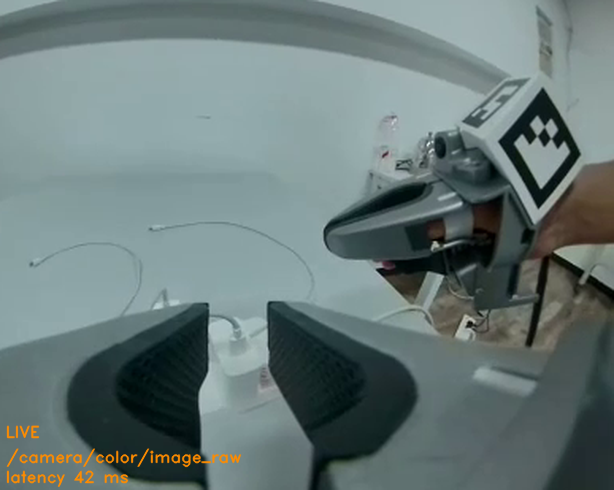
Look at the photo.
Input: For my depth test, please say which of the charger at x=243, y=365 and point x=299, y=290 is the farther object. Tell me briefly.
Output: Point x=299, y=290, it's more distant.
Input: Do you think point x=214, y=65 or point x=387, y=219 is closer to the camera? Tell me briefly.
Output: Point x=387, y=219 is nearer the lens.
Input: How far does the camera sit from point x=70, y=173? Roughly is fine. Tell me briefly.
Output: Roughly 73 centimeters from the viewpoint.
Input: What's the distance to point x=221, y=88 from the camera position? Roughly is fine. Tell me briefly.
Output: Its depth is about 82 centimeters.
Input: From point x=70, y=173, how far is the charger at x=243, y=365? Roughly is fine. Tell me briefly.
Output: Looks like 125 centimeters.
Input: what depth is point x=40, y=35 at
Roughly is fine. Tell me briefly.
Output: The camera is 35 centimeters from point x=40, y=35.
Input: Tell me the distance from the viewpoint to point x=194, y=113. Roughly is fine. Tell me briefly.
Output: Estimated at 84 centimeters.
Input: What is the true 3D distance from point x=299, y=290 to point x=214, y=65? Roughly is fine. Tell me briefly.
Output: I get 97 centimeters.
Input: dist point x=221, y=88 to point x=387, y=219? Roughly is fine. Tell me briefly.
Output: 100 centimeters or so.
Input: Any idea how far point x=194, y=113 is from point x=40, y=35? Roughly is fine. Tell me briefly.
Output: They're about 88 centimeters apart.
